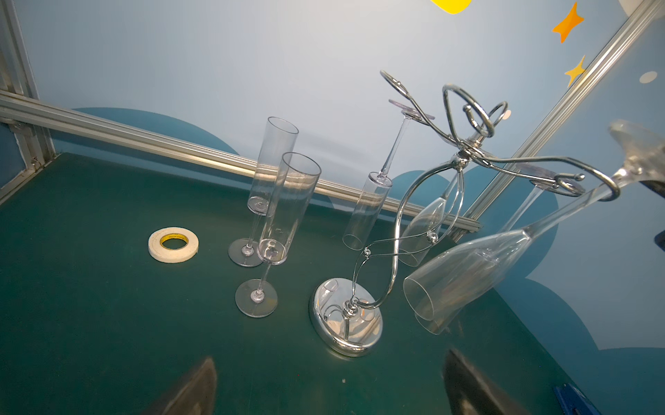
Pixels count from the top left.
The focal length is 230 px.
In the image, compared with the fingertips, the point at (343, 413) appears lower.
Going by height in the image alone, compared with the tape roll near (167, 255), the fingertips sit lower.
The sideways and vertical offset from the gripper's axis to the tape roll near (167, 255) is 25.1 centimetres to the left and 11.0 centimetres down.
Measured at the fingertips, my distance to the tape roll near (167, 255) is 37.6 centimetres.
